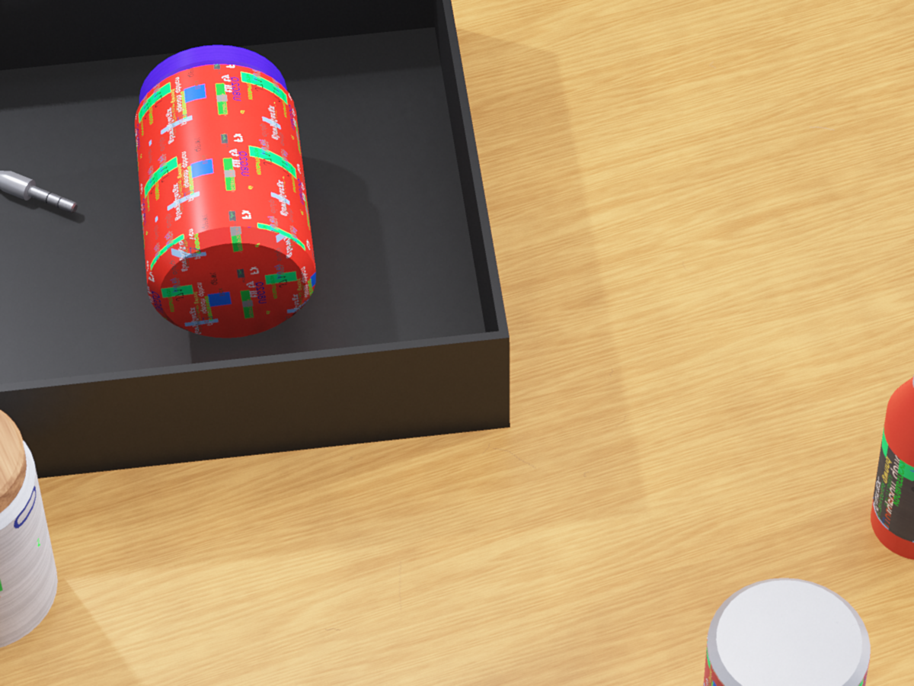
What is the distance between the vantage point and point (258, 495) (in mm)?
1582

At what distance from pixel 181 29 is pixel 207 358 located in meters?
0.231

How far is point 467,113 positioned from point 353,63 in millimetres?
146

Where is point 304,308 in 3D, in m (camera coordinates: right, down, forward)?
(-0.083, -0.019, 1.657)

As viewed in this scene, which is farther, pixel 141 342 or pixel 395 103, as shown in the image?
pixel 395 103

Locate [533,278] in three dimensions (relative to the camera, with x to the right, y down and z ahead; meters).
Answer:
(0.042, -0.035, 1.671)

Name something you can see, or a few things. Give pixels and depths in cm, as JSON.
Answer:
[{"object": "jar", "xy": [222, 193], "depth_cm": 159.1}]

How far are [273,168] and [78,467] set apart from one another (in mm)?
188

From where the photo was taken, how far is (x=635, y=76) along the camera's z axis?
1766 millimetres

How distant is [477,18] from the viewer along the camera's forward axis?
5.896 ft

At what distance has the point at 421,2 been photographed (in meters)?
1.772

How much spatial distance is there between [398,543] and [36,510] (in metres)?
0.193

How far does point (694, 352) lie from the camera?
163.7 cm

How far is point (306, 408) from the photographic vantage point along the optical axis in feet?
5.161

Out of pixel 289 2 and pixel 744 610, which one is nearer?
pixel 744 610

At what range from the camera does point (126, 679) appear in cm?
151.3

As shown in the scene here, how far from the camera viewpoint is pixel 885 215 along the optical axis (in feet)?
5.563

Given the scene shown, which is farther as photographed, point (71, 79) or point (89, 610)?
point (71, 79)
